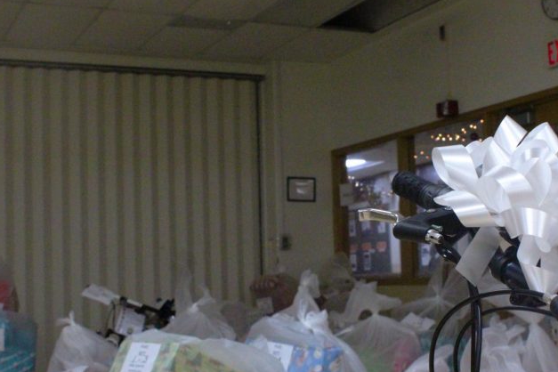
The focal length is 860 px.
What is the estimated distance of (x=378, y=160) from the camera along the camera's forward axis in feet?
20.8

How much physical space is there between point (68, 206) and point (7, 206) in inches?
17.1

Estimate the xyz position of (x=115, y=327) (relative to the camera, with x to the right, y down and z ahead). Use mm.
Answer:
(-932, 808, 4870)

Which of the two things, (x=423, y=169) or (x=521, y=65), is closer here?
(x=521, y=65)

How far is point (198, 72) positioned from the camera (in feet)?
22.3

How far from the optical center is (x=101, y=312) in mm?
6426

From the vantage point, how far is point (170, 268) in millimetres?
6634

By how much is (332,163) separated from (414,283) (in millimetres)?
1448

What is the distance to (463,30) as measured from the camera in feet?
17.5

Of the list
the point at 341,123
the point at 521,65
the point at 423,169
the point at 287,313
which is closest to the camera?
the point at 287,313

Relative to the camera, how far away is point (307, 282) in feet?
10.8

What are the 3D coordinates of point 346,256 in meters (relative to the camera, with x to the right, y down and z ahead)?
(0.51, 0.53, 6.41)

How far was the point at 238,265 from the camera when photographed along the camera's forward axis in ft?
22.5

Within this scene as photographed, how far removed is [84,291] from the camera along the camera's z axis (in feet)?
15.0

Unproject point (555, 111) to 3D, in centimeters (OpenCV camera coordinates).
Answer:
(148, -40, 460)

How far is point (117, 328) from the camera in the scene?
190 inches

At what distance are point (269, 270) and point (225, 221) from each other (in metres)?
0.52

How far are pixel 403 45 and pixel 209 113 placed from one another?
1734 mm

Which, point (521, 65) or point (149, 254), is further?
point (149, 254)

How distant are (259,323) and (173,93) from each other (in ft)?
12.8

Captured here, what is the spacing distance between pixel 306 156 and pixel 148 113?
1.29 m

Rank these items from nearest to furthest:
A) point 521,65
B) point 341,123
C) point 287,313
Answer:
point 287,313
point 521,65
point 341,123
